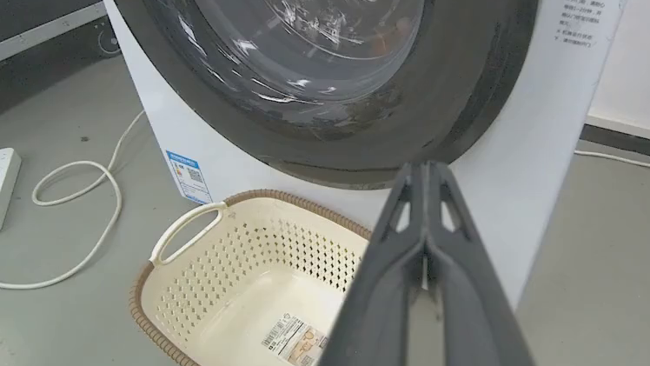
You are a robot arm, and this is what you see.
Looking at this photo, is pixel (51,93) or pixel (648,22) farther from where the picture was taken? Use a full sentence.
As for pixel (51,93) and pixel (648,22), the farther away is pixel (51,93).
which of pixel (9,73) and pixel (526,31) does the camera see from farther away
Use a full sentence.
Comparing pixel (9,73) with pixel (526,31), the object at greater depth is pixel (9,73).
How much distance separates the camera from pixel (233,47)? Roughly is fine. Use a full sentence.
From the look of it, pixel (233,47) is 21 inches from the camera.
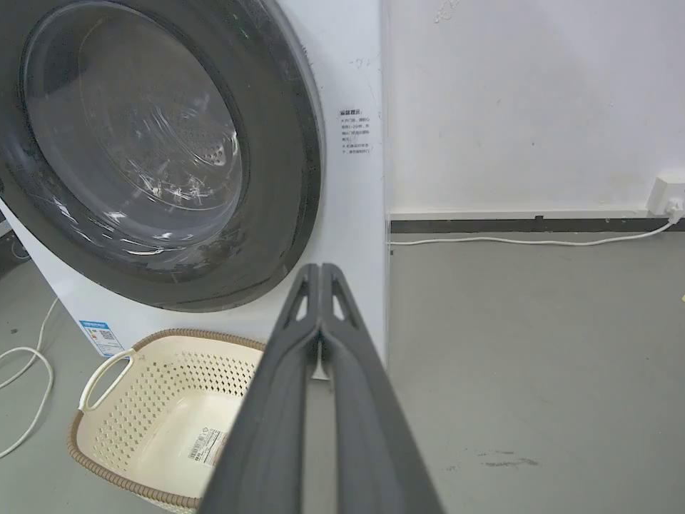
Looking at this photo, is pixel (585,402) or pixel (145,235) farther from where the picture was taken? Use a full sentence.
As for pixel (585,402) and pixel (145,235), the farther away is pixel (585,402).
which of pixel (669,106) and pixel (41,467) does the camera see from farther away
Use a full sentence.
Comparing pixel (669,106) with pixel (41,467), the object at greater depth is pixel (669,106).
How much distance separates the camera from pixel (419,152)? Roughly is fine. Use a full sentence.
From the look of it, pixel (419,152) is 36 inches from the camera.
